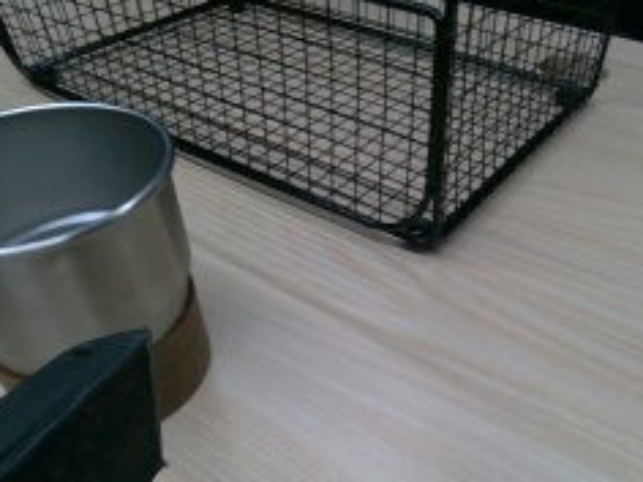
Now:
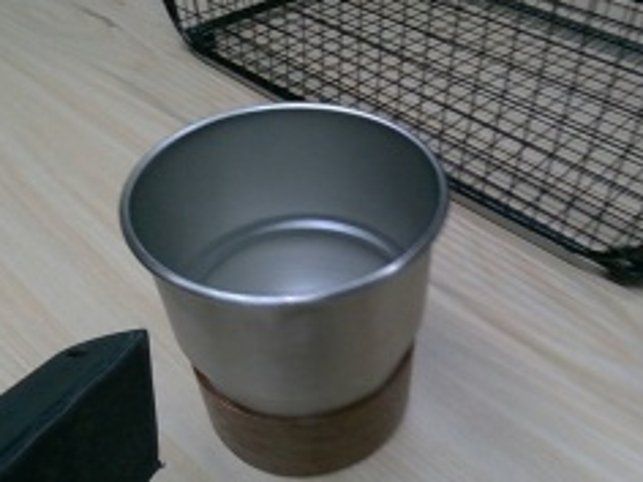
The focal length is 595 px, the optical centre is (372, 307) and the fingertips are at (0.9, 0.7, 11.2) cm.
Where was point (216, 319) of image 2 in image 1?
out of view
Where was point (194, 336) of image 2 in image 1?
out of view
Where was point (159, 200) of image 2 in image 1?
out of view
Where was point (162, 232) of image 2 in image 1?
out of view
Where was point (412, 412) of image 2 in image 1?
[213, 377]
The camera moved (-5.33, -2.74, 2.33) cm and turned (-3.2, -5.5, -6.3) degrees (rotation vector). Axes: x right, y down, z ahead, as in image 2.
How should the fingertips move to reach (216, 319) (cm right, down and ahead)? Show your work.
In image 1: out of view, so can't triangulate
Depth by eye ≈ 12.8 cm
Right of the camera = (x - centre x) · depth / focal length = (216 - 372) · 12.8 / 595 = -3.4 cm
Down from the camera = (y - centre y) · depth / focal length = (319 - 307) · 12.8 / 595 = 0.3 cm
Offset = (right, down, depth) - fingertips = (-3.4, 0.3, 12.8) - (0.9, 0.7, 11.2) = (-4.3, -0.4, 1.6) cm
Between the fingers? no
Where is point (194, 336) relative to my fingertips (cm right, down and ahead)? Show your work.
In image 1: out of view, so can't triangulate
Depth by eye ≈ 13.9 cm
Right of the camera = (x - centre x) · depth / focal length = (194 - 372) · 13.9 / 595 = -4.2 cm
Down from the camera = (y - centre y) · depth / focal length = (336 - 307) · 13.9 / 595 = 0.7 cm
Offset = (right, down, depth) - fingertips = (-4.2, 0.7, 13.9) - (0.9, 0.7, 11.2) = (-5.1, 0.0, 2.7) cm
Between the fingers? no
